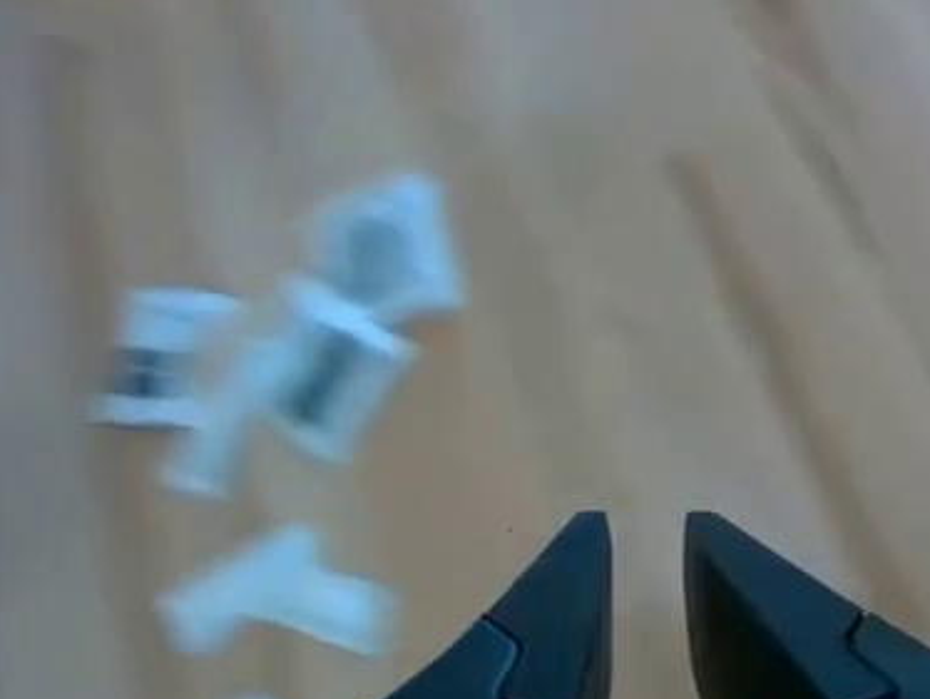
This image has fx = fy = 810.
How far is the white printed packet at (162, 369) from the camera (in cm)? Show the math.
Physical size ≈ 5.6 cm
Opposite edges: (145, 425), (187, 289)
Size in the image = √((187 - 145)² + (425 - 289)²) = 142 px
Depth = focal length × physical size / size in the image = 810 × 5.6 / 142 = 31.9 cm
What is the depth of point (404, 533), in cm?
27.1
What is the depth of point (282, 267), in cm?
31.6
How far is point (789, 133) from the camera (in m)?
0.266
